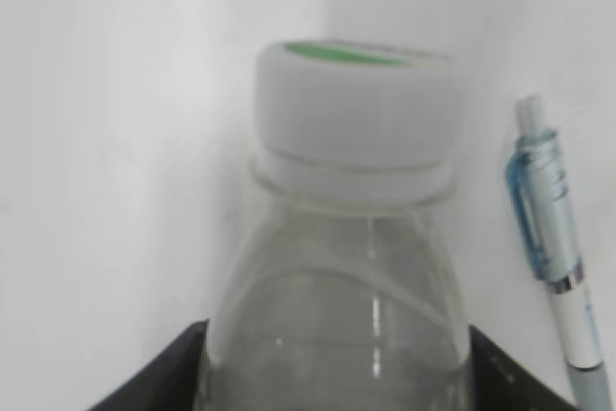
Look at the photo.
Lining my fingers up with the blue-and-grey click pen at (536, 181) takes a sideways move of 62 millimetres right.
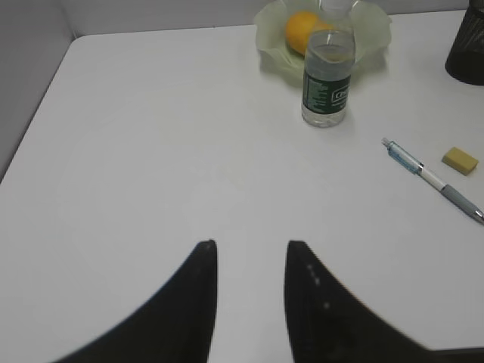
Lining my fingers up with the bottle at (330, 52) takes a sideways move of 96 millimetres right.
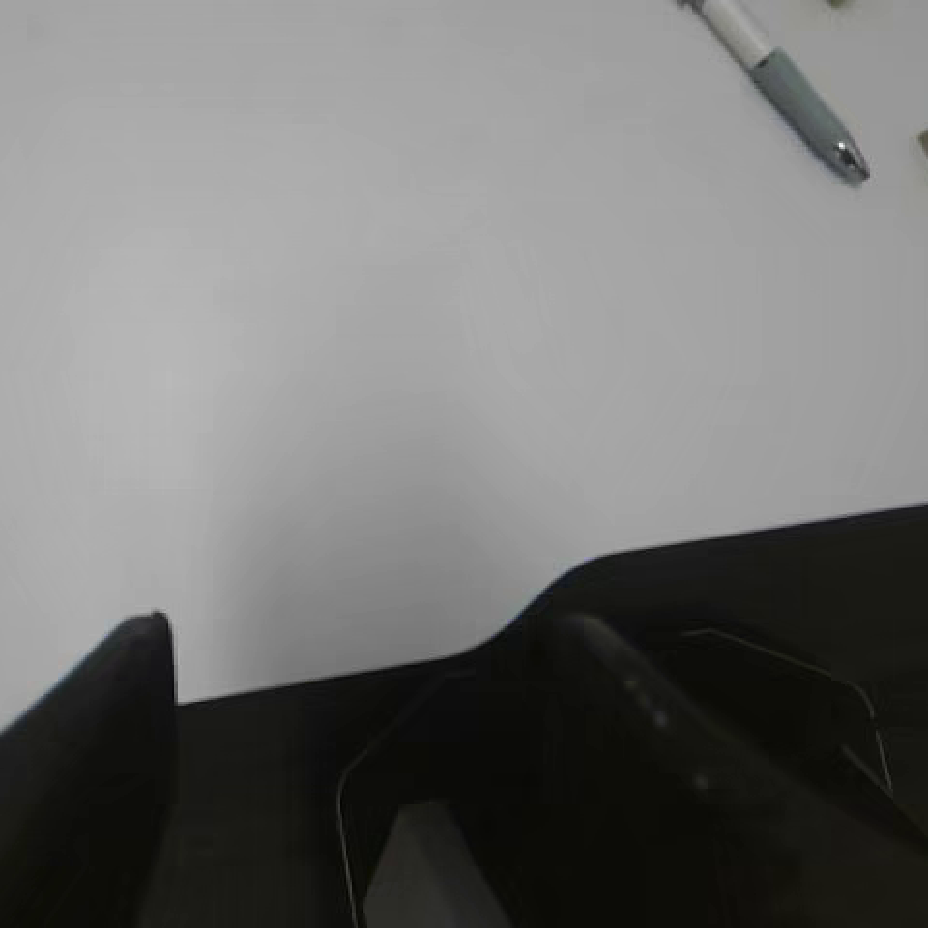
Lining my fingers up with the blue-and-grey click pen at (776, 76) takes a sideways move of 149 millimetres right.
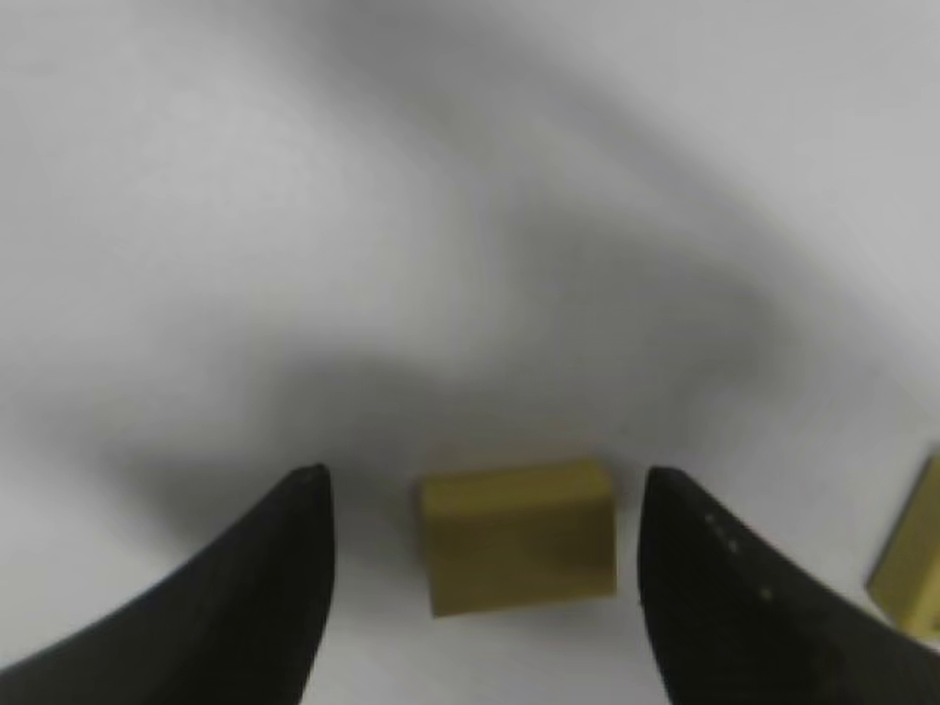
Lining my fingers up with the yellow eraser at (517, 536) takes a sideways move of 6 millimetres right.
